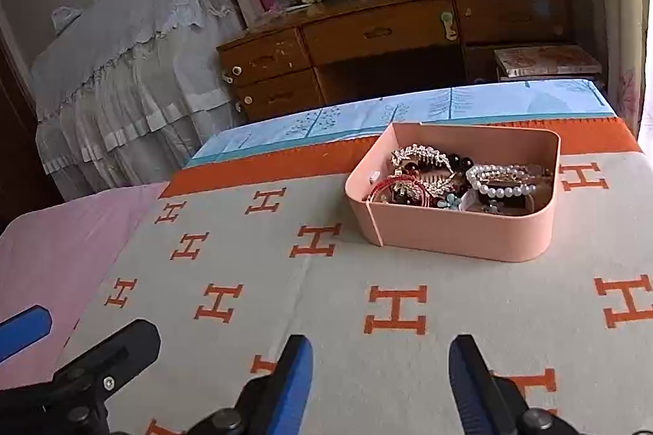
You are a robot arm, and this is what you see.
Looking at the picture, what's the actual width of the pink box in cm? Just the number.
18.5

